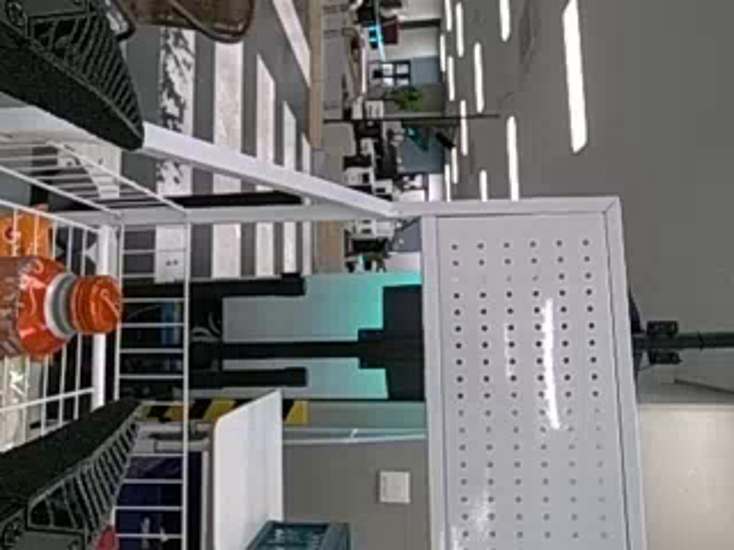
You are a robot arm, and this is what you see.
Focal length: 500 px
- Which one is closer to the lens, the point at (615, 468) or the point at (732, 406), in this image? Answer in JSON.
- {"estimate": "point at (615, 468)"}
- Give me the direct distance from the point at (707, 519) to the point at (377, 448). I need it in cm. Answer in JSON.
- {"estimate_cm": 127}
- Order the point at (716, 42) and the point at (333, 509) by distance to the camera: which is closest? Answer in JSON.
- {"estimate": "point at (333, 509)"}
